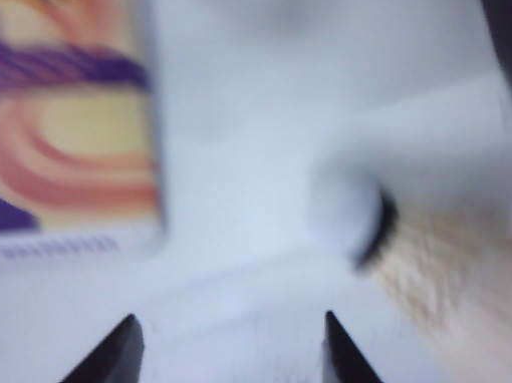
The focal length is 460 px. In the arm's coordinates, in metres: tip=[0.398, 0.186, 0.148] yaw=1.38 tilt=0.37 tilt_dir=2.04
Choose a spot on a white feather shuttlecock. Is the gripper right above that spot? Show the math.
White feather shuttlecock: at (497, 302)
Where the gripper would land: (201, 193)
Gap right in the image ~ 0.128 m
Gap up in the image ~ -0.065 m
Image right, in the arm's axes = (cos(yaw), sin(yaw)) = (cos(1.38), sin(1.38)) = (0.190, 0.982)
Image up, in the arm's axes = (-sin(yaw), cos(yaw)) = (-0.982, 0.190)
Move = gap right * image right + gap up * image up = 0.128 * (0.190, 0.982) + (-0.065) * (-0.982, 0.190) = (0.088, 0.113) m
Goal = tip + move = (0.398, 0.186) + (0.088, 0.113) = (0.486, 0.299) m
Distance to move = sqrt(0.088**2 + 0.113**2) = 0.143 m
Lined up (within 0.02 m)? 0.143 >= 0.02, so no
